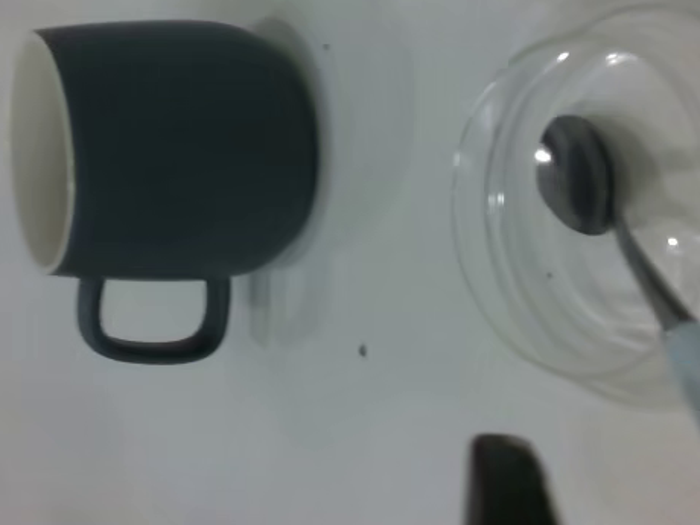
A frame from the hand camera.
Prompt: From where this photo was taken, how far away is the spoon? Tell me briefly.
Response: Measured from the camera, the spoon is 20.9 centimeters away.

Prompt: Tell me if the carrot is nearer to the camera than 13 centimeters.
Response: I can't see the carrot here.

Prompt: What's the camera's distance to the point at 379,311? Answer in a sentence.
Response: The image puts the point at 379,311 at a depth of 29.5 centimeters.

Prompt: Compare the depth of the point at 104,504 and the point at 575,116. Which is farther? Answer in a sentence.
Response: Given the point at 104,504 and the point at 575,116, the farther one from the lens is the point at 104,504.

